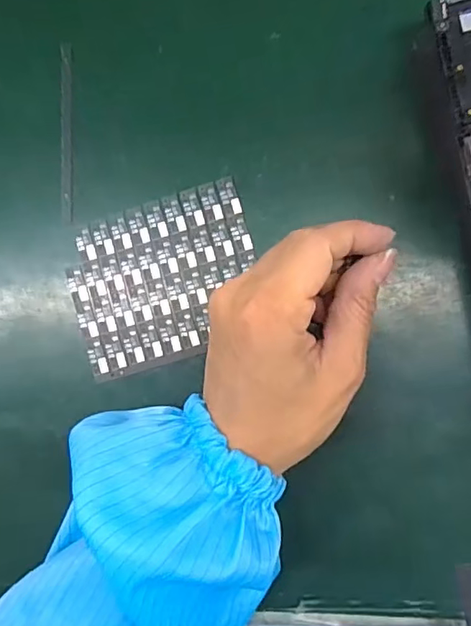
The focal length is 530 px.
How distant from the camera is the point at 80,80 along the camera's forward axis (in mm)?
289

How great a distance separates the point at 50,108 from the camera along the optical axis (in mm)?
291

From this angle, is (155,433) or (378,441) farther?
(378,441)

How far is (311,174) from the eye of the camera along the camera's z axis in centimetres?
27.8

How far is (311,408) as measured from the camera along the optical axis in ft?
0.714

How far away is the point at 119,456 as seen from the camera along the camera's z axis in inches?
8.99

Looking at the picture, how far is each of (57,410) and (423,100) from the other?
25.1 centimetres

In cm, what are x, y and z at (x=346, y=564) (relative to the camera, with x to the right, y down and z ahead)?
(5.6, 12.8, 26.8)

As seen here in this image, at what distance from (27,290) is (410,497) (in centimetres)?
22.8

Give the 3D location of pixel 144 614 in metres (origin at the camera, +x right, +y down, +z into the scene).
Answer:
(-0.036, 0.119, 0.208)

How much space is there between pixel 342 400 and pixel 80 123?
0.203 m

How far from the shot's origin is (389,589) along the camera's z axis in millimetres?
265

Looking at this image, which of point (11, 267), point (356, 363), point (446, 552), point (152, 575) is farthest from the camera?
point (11, 267)

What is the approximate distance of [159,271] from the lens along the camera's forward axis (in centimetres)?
28.0

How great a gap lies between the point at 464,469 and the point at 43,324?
9.05 inches

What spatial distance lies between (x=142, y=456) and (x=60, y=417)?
0.077m

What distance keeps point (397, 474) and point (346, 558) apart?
50 mm

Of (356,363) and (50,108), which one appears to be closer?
(356,363)

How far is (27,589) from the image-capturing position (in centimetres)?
23.9

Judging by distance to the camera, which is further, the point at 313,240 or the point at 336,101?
the point at 336,101

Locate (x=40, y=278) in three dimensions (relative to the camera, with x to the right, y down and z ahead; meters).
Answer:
(-0.106, -0.019, 0.286)

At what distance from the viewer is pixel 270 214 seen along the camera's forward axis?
27.6 centimetres

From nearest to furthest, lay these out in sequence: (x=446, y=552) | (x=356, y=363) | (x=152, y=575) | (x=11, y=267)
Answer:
1. (x=152, y=575)
2. (x=356, y=363)
3. (x=446, y=552)
4. (x=11, y=267)
